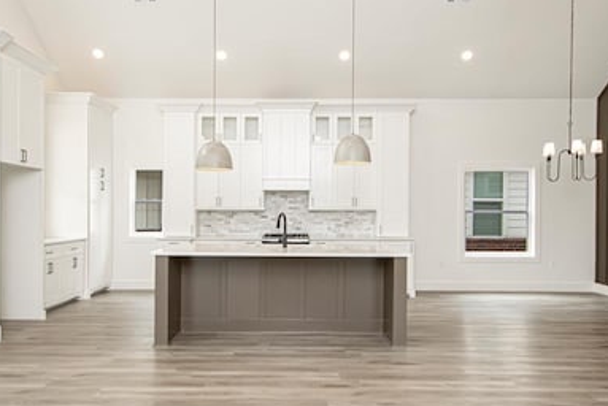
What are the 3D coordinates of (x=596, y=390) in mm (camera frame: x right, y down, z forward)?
(1962, 1266, 4111)

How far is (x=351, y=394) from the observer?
3.96 meters

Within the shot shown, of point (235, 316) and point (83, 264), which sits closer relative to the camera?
point (235, 316)

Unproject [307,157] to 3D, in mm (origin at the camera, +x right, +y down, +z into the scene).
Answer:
(41, -649, 8689)

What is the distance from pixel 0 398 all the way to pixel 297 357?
7.21 ft

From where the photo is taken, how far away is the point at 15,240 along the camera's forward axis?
6478 mm

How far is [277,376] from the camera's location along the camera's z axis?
14.3ft

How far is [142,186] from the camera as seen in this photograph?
916 cm

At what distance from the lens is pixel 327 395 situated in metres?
3.92

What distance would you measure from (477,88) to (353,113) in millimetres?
1891

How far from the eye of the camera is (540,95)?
9.09 m

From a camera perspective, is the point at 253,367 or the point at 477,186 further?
the point at 477,186

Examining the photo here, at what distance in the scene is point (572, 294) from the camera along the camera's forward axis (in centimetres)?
893

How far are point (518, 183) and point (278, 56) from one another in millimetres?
7073

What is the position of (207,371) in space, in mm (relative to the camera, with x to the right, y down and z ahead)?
(-723, 1259, 4469)

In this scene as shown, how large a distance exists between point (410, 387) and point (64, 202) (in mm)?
5571

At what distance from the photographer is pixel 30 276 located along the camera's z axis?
6.50 m

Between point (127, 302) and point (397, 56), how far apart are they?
16.1 feet

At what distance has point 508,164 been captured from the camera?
30.2ft

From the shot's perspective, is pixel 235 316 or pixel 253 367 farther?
pixel 235 316

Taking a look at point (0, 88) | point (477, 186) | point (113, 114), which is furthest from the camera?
point (477, 186)

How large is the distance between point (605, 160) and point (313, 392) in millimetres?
6875

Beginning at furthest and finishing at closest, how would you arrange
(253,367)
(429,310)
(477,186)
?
(477,186)
(429,310)
(253,367)
